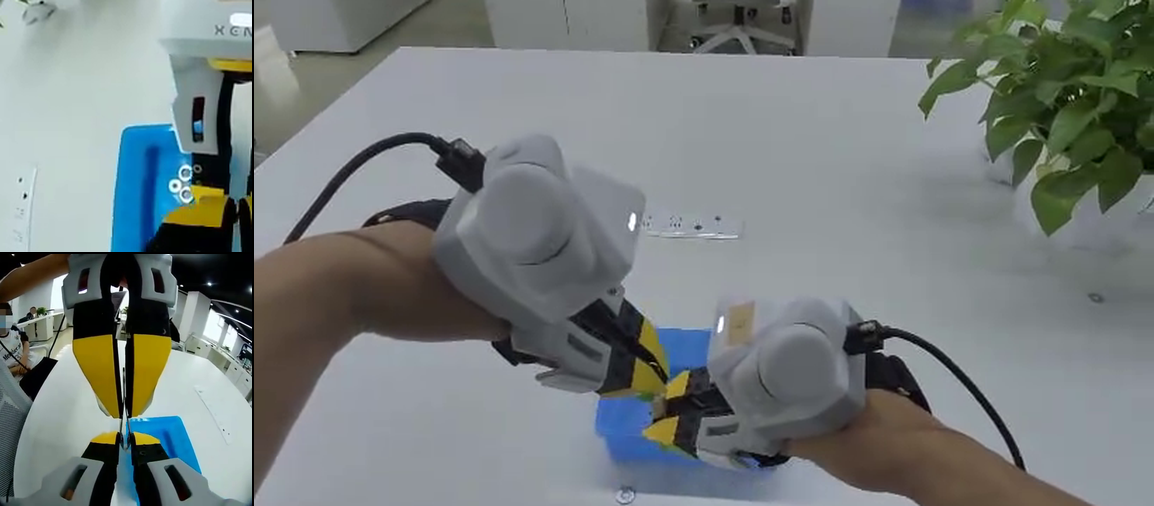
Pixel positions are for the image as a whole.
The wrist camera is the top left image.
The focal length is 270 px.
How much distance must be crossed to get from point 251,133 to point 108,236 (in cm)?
22.7

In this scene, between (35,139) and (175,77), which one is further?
(35,139)

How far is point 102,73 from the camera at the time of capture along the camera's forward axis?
0.457 meters

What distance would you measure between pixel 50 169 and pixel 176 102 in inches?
13.17

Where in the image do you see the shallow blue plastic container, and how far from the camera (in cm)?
[140, 189], 32.1 cm

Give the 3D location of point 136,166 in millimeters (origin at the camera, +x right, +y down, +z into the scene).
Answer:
(11, 49, 323)

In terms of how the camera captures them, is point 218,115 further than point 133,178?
No

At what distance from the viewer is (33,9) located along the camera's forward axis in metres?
0.666

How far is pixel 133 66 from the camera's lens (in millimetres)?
428

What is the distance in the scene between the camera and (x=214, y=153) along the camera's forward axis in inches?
5.79

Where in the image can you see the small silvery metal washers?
[180,184]

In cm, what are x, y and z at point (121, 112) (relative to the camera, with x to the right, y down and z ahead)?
(-0.7, -1.9, 40.0)

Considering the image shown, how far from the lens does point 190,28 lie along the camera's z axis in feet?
0.236

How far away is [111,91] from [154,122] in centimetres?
10.3

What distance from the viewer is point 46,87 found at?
0.527 meters

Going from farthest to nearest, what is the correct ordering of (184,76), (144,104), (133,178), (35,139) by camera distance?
1. (35,139)
2. (144,104)
3. (133,178)
4. (184,76)

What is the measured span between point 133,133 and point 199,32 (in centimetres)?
24.3

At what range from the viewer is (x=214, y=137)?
0.144 metres

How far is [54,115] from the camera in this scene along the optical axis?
0.478 m
